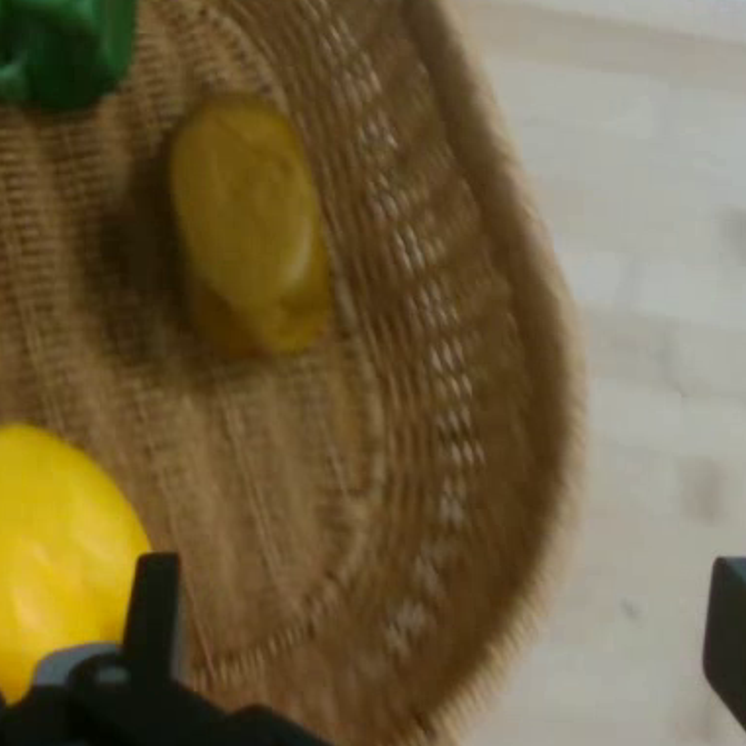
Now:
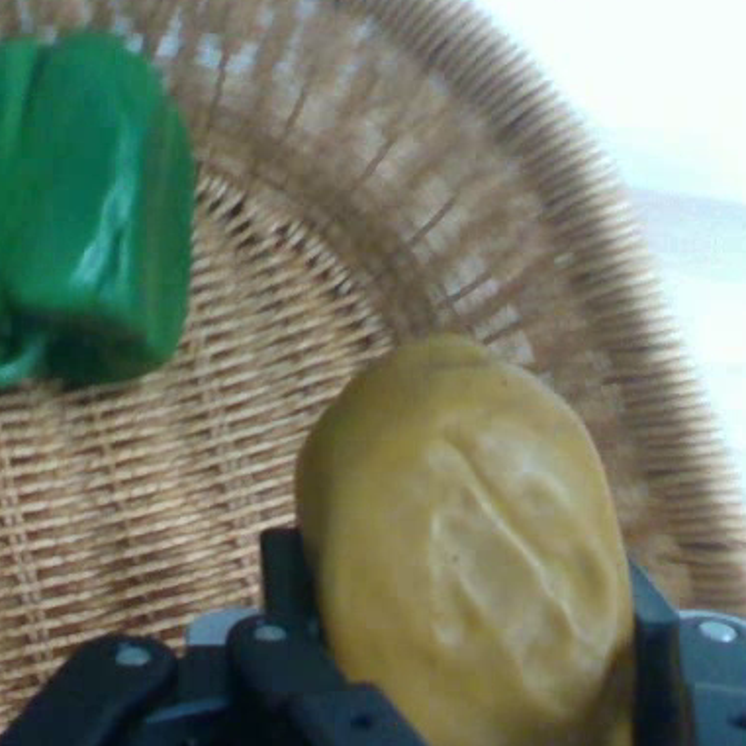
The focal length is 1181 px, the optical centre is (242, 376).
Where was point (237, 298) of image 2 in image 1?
[169, 56]
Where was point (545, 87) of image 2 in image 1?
out of view
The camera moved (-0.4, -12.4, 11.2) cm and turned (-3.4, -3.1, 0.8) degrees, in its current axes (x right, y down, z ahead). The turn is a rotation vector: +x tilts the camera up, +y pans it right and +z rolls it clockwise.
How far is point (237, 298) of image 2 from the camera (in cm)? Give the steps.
In image 1: (169, 56)
Lens distortion: small
With the camera's turn undone = (169, 56) rotated by (3.4, 3.1, -0.8) degrees = (227, -19)
Parallax in y = -19 - 298 = -317 px
Pixels from centre = -19 - 376 = -395 px
Depth = (focal length · move down - pixels from centre · move ahead) / parallax = (1181 · (-12.4) - (-395) · 11.2) / (-317) = (-14644.4 - (-4424)) / (-317) = -10220.4 / (-317) = 32.2 cm
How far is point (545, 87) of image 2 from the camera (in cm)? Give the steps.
In image 1: out of view, so can't triangulate
Depth by eye ≈ 27.4 cm
